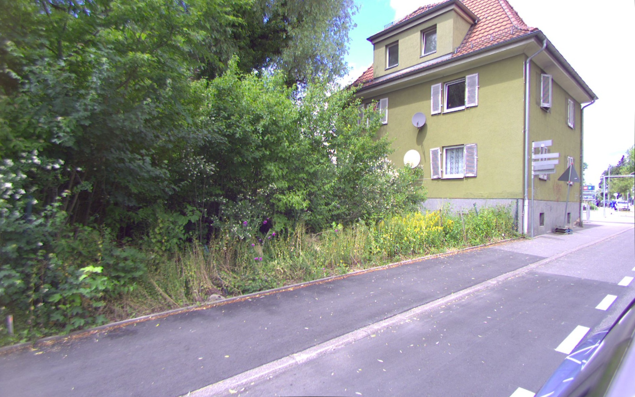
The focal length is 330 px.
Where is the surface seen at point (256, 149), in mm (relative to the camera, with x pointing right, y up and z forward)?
(-1171, 901, 6821)

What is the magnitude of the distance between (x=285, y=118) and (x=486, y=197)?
32.2ft

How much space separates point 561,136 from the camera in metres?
14.8

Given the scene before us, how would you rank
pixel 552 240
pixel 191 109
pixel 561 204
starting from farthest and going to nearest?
pixel 561 204, pixel 552 240, pixel 191 109

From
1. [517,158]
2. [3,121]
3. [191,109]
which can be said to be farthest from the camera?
[517,158]

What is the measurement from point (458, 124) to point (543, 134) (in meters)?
3.23

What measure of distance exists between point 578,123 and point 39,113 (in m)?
21.5

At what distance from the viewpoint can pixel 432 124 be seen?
576 inches

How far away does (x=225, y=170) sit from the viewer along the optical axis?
639 centimetres

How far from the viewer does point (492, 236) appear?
10.5 metres

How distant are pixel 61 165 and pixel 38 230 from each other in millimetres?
676

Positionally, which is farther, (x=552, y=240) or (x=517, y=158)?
(x=517, y=158)

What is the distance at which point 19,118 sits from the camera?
3.49 metres

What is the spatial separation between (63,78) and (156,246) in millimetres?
2506

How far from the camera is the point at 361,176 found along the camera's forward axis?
8.74m

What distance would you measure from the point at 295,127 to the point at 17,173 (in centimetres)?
420

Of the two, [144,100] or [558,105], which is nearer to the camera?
[144,100]

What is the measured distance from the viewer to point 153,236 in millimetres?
4943

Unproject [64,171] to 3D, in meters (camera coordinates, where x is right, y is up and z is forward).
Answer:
(-2.97, 0.27, 3.92)

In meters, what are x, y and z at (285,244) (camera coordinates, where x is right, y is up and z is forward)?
(-0.55, -0.93, 6.42)

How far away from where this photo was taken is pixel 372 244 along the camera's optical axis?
6.88 m

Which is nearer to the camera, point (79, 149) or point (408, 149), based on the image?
point (79, 149)

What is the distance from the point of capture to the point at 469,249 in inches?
350
